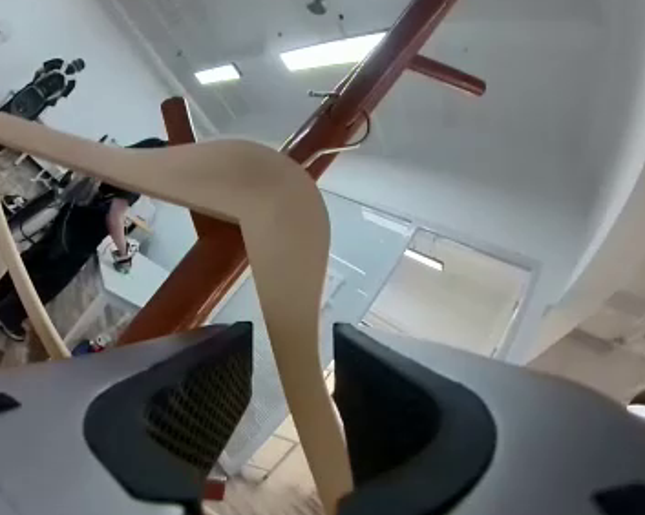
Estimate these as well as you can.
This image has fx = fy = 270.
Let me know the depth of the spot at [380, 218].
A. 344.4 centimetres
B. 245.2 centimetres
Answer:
B
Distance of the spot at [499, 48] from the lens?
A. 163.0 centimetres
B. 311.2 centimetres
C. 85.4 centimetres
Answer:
A
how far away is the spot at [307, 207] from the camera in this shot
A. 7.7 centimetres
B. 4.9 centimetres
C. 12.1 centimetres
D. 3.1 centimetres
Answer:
C
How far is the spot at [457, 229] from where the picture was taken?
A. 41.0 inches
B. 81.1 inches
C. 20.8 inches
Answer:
B
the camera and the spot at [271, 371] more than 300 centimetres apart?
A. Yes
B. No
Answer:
B
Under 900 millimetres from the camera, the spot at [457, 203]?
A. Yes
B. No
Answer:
B
